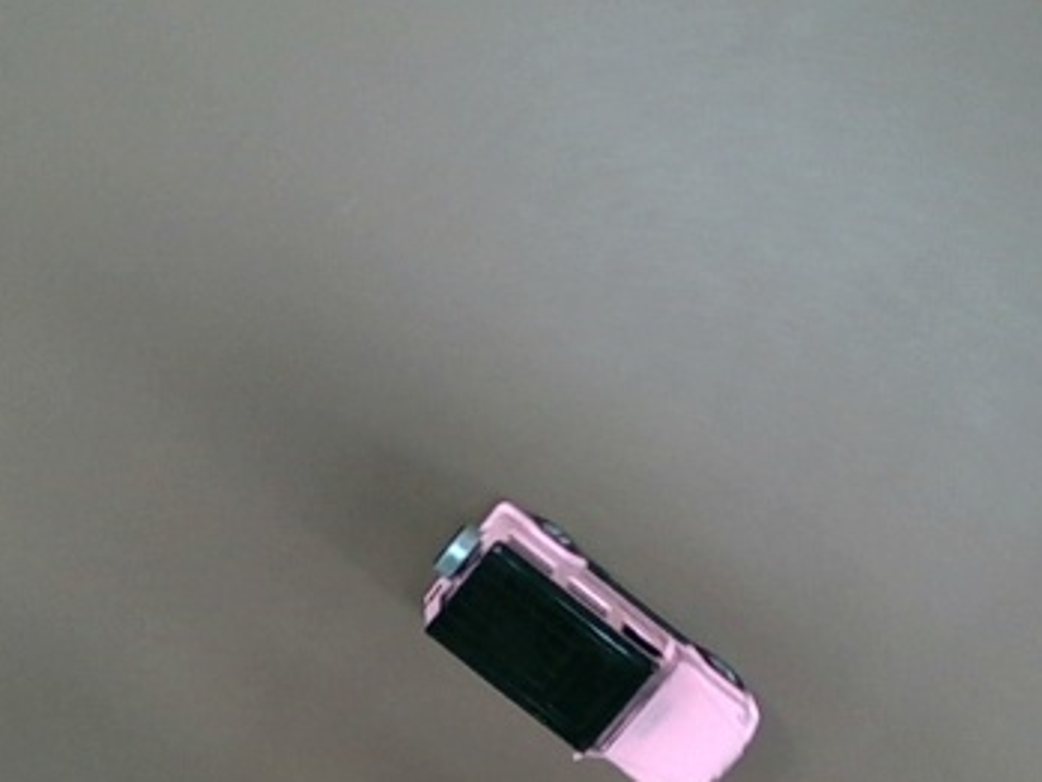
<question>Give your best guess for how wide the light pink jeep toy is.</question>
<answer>5.4 cm</answer>
